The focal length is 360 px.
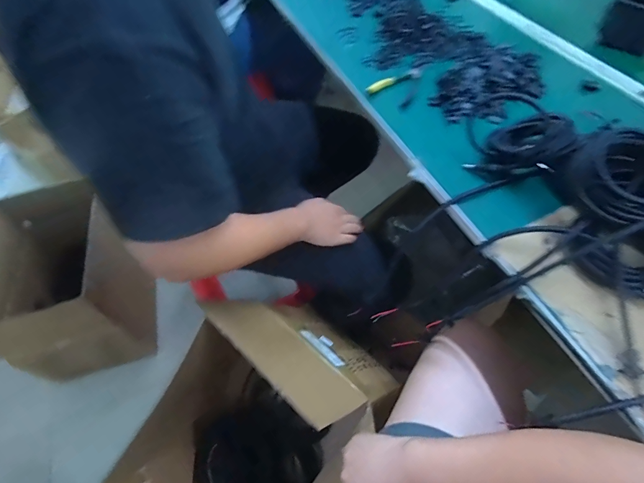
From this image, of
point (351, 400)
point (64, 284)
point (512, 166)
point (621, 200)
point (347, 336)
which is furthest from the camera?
point (64, 284)

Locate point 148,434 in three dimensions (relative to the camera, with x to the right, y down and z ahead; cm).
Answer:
(-39.9, 44.6, 83.2)

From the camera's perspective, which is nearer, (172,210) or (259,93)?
(172,210)

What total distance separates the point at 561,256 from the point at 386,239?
0.67 meters

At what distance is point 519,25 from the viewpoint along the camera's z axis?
2.381 feet

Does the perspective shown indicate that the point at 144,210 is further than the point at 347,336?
No

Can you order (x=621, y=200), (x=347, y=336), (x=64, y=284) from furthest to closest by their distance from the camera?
(x=64, y=284)
(x=347, y=336)
(x=621, y=200)

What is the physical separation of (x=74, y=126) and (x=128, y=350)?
2.961ft

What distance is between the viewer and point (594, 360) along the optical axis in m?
0.37

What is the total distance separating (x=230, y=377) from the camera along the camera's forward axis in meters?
0.88

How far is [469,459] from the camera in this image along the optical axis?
0.36 meters

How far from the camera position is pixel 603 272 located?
0.40 metres

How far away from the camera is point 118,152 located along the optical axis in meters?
0.37

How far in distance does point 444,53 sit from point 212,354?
0.84 metres

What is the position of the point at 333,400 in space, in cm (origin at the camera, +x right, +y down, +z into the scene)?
(1.7, 24.3, 55.1)

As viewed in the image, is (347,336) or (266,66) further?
(266,66)

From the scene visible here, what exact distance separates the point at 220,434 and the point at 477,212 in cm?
76.2

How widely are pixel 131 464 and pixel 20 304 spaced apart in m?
0.63

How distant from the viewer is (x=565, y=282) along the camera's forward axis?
41.5 centimetres

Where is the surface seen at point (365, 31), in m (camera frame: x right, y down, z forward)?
(0.093, -0.448, 0.769)

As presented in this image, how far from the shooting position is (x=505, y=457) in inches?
13.42

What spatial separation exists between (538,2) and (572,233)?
1192 millimetres

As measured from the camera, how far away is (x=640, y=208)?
36.8 centimetres
